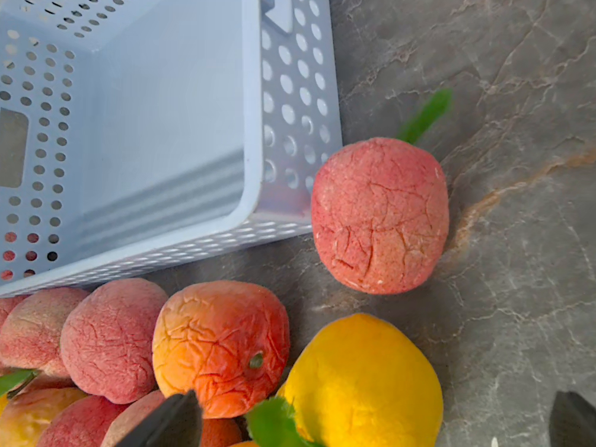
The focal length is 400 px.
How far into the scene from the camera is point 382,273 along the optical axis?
0.161 metres

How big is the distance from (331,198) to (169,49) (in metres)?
0.268

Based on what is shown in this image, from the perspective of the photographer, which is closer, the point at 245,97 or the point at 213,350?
the point at 245,97

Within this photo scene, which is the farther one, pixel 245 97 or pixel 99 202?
pixel 99 202

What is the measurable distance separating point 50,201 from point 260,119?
30.6 centimetres

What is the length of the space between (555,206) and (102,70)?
0.438m

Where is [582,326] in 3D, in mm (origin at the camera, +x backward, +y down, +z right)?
(-145, 39, 114)

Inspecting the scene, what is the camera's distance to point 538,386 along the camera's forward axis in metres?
0.155

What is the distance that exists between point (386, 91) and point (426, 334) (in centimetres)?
12.3

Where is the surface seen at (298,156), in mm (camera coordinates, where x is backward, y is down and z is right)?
(-184, -29, 1)

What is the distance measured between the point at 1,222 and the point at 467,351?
368 millimetres

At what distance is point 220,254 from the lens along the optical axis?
0.290m

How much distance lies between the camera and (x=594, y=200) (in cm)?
14.4

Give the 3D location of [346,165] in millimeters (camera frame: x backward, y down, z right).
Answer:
(-161, -23, 20)

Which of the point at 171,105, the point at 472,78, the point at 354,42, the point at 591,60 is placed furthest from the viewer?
the point at 171,105

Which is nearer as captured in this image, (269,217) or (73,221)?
(269,217)

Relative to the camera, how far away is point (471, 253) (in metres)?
0.177

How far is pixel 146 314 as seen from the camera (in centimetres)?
27.2

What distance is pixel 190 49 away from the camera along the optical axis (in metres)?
0.342

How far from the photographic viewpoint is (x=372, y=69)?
22.3cm

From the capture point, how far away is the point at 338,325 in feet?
0.570

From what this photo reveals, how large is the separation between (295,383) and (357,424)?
2.9cm

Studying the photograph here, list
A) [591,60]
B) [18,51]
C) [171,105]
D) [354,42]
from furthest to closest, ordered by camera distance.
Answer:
[18,51]
[171,105]
[354,42]
[591,60]
